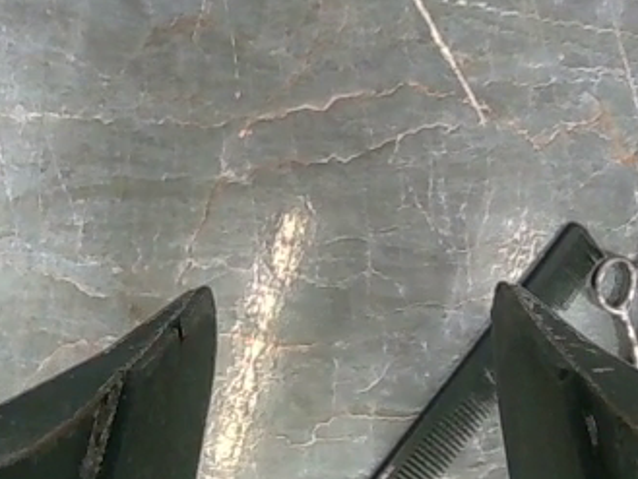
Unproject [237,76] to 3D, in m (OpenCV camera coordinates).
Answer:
(-0.030, -0.060, 0.279)

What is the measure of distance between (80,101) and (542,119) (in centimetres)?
18.8

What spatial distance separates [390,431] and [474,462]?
47 millimetres

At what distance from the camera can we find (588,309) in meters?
0.350

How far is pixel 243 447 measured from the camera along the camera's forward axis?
307 mm

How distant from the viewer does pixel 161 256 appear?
283 millimetres

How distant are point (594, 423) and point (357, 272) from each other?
0.224 m

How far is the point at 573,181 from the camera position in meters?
0.334

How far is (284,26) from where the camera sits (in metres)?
0.281

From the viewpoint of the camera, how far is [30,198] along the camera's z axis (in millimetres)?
265

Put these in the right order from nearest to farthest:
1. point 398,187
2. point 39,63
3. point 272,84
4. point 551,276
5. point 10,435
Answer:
point 10,435
point 39,63
point 272,84
point 398,187
point 551,276

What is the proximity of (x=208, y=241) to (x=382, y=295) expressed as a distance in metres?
0.076

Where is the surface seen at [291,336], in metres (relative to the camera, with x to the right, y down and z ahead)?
(-0.010, 0.038, 0.305)

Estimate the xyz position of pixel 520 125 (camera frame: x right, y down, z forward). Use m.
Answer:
(0.087, -0.049, 0.320)

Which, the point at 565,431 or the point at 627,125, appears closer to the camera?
the point at 565,431

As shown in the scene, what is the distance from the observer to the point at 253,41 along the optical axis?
0.913 feet

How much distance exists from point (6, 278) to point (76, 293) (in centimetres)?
2.4

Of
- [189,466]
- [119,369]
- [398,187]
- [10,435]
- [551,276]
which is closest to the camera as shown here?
[10,435]

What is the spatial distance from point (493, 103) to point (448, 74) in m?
0.025

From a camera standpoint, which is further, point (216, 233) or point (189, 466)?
point (216, 233)

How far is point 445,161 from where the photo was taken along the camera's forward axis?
31.2 centimetres

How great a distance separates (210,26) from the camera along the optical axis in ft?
0.894

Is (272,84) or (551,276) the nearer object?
(272,84)
